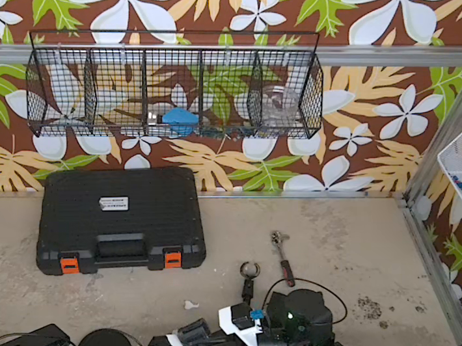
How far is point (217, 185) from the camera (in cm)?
125.4
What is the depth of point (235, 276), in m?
1.071
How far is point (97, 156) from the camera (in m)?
1.190
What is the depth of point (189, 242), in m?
1.037
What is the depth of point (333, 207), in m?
1.214
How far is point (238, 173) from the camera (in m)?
1.231
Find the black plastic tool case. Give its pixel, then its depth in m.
(90, 218), 1.087 m
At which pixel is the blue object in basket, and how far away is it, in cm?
(182, 121), 96.5 cm
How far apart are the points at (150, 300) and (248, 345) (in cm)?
33.8
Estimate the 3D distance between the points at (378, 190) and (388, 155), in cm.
12.2
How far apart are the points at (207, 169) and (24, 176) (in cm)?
47.2
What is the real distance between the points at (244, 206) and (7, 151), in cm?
60.7
